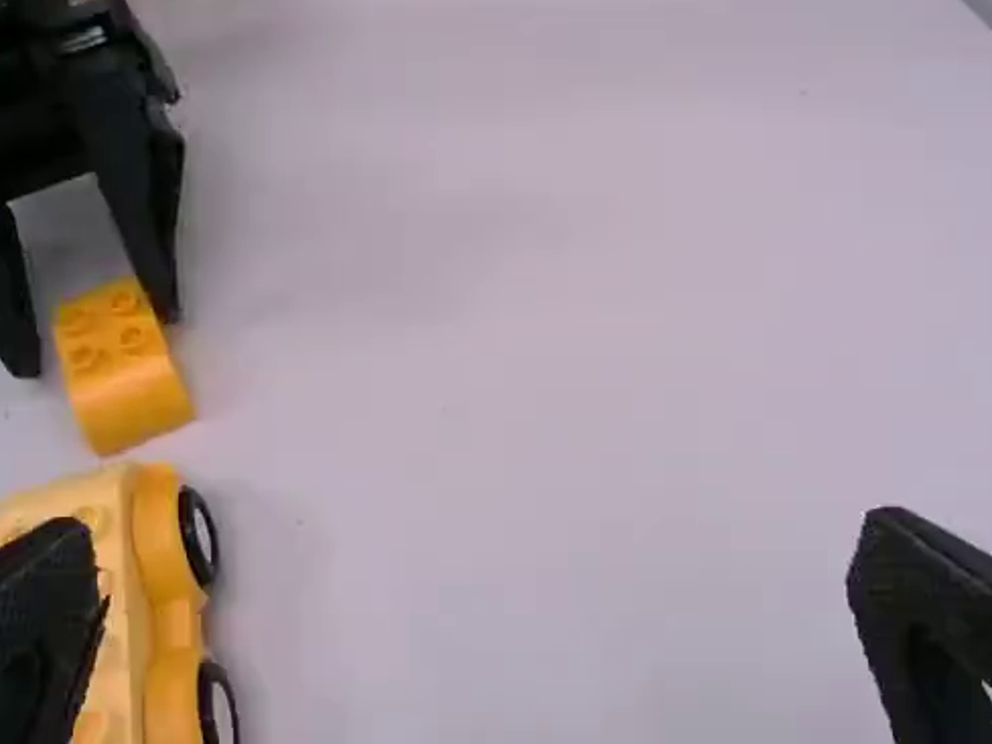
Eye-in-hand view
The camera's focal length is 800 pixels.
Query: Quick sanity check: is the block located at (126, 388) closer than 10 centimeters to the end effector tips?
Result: no
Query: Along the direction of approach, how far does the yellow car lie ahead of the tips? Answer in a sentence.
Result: Counting only the direction the gripper points, the yellow car is ahead of the jaw tips by 5 centimeters.
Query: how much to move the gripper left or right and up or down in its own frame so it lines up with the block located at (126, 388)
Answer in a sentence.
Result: To line the gripper up with the block located at (126, 388) in its own frame, it should move 11 centimeters to the left and 7 centimeters down.
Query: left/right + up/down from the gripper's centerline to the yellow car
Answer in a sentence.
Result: The alignment correction needed for the yellow car in the gripper's frame is 7 centimeters to the left and 10 centimeters down.
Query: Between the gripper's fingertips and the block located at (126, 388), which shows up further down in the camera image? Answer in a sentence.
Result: In the camera image, the gripper's fingertips appear further down.
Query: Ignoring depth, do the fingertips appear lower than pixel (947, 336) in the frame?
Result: Yes.
